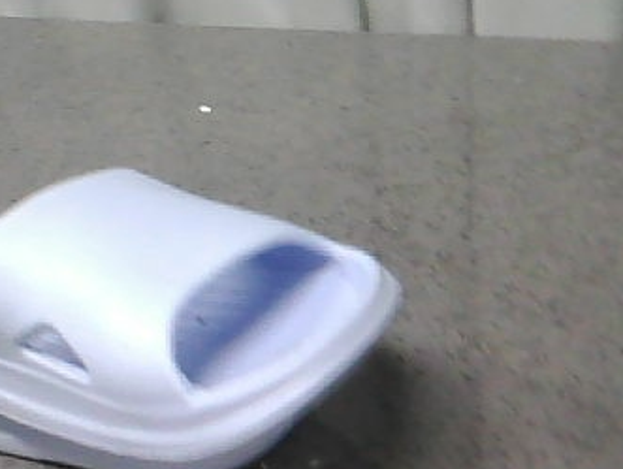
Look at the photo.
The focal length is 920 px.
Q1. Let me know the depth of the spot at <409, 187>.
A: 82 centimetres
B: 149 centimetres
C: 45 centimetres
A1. C: 45 centimetres

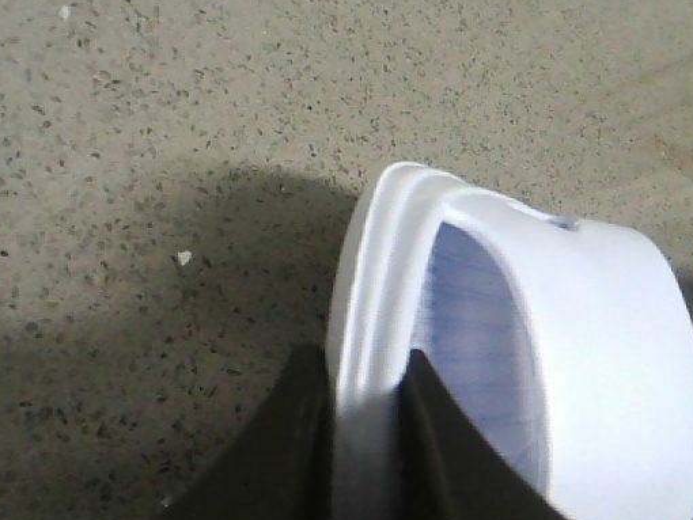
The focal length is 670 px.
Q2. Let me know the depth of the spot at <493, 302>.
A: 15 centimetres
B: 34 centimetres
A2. A: 15 centimetres

